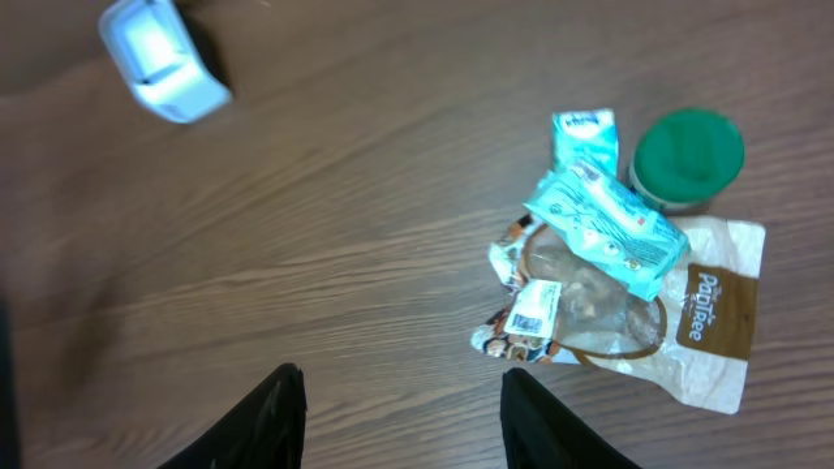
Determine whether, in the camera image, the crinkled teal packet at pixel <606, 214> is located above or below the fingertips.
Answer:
Above
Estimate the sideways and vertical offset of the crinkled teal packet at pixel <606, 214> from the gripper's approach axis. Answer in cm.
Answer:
15.3 cm to the right and 5.6 cm down
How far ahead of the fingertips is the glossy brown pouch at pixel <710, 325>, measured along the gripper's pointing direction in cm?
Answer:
20.0 cm
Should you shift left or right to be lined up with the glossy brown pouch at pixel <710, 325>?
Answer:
Right
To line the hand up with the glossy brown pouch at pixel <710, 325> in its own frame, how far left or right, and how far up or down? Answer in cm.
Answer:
23.3 cm to the right and 13.2 cm down
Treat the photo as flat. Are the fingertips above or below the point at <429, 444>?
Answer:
Above
